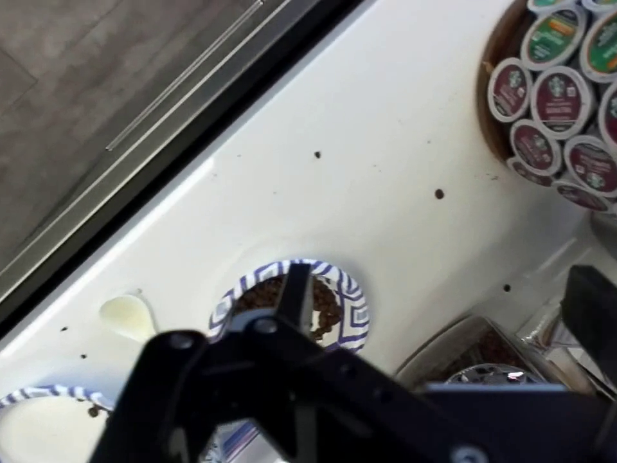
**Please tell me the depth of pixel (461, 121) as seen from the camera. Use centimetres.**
42.7cm

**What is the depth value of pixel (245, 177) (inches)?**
16.1in

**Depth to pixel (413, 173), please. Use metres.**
0.438m

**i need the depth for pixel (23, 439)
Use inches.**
18.1in

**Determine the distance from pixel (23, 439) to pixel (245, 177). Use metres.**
0.320m

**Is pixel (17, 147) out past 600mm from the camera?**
yep

